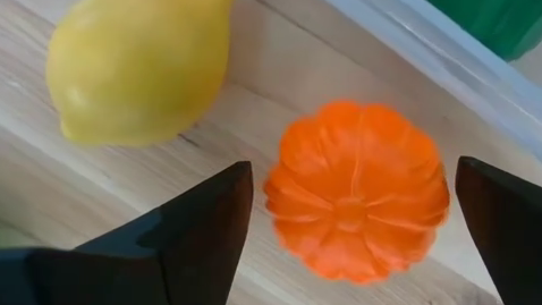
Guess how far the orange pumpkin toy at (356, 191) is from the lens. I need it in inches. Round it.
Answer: 4 in.
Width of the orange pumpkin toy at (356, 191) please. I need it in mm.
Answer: 47 mm.
